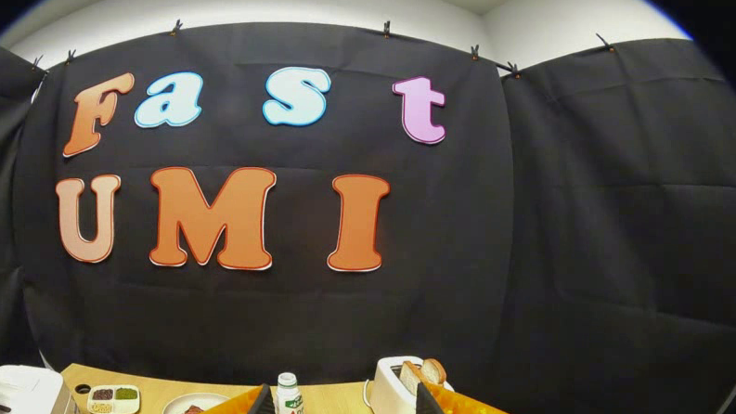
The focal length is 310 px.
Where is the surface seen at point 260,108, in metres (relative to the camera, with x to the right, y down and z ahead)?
(-0.301, -0.341, 0.790)

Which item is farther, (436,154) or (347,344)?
(436,154)

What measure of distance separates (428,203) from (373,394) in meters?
0.628

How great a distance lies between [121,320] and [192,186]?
21.64 inches

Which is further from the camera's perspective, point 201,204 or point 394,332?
point 394,332

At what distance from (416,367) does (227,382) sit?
611mm

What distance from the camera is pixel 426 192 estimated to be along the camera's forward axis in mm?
897

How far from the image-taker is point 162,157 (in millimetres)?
707

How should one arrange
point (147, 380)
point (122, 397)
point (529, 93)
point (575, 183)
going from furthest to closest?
point (529, 93) > point (575, 183) > point (147, 380) > point (122, 397)

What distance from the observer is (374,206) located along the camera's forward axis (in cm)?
85.0

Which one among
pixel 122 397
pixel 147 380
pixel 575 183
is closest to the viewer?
pixel 122 397

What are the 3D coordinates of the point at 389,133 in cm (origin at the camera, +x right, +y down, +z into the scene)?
(6.7, -25.6, 88.1)

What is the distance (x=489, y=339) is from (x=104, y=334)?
137.5 centimetres

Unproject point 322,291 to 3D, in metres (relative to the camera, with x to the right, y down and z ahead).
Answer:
(-0.126, 0.265, 0.795)

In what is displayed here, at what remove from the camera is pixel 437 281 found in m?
0.881

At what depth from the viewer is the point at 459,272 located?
90.3cm

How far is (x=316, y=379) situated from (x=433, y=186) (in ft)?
2.544

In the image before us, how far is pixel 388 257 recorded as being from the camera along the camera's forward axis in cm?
84.9

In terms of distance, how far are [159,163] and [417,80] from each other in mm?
861

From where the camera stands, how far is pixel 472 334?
2.953 feet

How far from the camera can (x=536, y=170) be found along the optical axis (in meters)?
0.938

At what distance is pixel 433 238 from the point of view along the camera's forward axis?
890 millimetres

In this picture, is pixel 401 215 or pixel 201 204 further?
pixel 401 215
